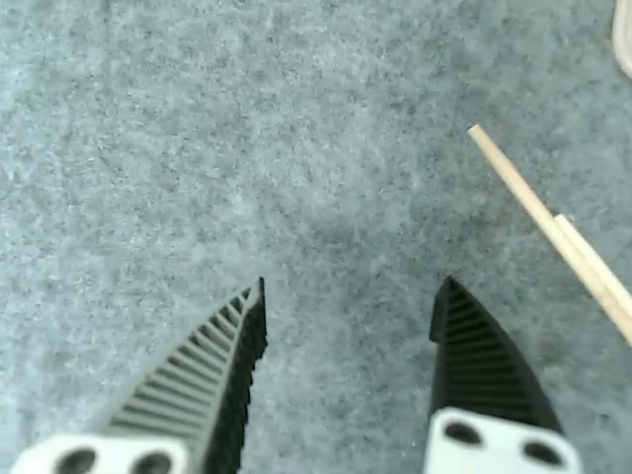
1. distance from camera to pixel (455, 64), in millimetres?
151 millimetres
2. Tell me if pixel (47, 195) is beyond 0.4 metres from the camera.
no
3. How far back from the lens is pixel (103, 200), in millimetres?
147 millimetres
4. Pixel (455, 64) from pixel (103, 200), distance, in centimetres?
12.5 centimetres
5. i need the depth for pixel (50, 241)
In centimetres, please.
14.6 centimetres
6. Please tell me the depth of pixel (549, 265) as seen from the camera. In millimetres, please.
153 millimetres
